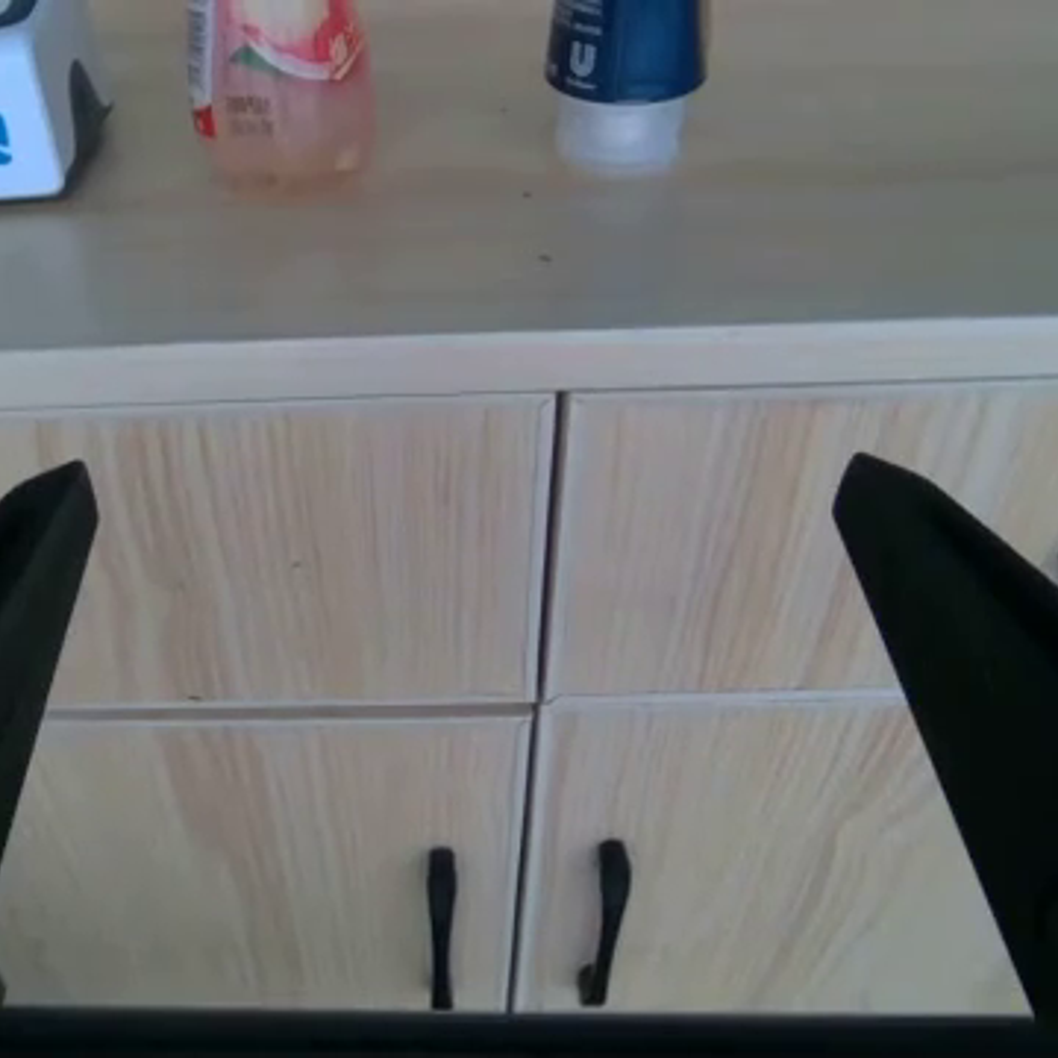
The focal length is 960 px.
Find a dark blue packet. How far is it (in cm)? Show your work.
Pixel: (618, 57)
Endpoints: (551, 51), (703, 51)
Apparent span = 703 - 551 = 152 px
Physical span ≈ 5.0 cm
Depth = focal length × physical span / apparent span = 960 × 5.0 / 152 = 31.6 cm
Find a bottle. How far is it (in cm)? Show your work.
Pixel: (277, 48)
Endpoints: (192, 95), (371, 95)
Apparent span = 371 - 192 = 179 px
Physical span ≈ 6.2 cm
Depth = focal length × physical span / apparent span = 960 × 6.2 / 179 = 33.3 cm
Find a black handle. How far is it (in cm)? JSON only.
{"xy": [618, 871], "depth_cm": 40.0}
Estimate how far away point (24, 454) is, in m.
0.27
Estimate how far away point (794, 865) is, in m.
0.42
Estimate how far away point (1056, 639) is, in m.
0.09
